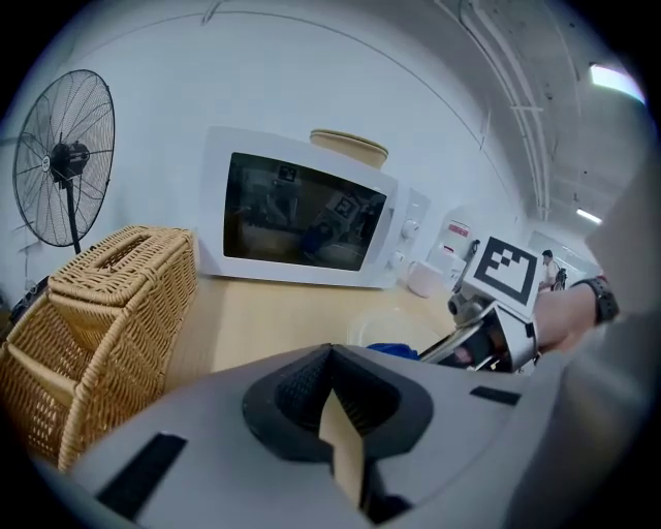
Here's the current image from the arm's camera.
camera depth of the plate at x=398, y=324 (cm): 29.1
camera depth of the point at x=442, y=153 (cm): 102.8
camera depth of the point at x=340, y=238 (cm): 29.3
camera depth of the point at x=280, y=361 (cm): 7.7
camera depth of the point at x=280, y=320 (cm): 22.7
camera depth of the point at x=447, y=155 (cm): 104.9
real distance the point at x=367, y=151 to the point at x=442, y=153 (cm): 143.4
